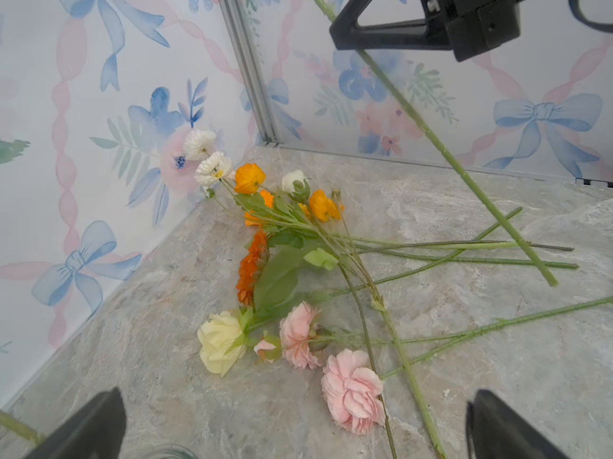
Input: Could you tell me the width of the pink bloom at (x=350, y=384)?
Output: Close to 6.0cm.
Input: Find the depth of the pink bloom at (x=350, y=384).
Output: Close to 36.6cm.
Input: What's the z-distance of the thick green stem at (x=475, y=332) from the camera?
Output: About 42.1cm from the camera.
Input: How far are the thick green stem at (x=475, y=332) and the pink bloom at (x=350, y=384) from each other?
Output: Roughly 16.7cm.
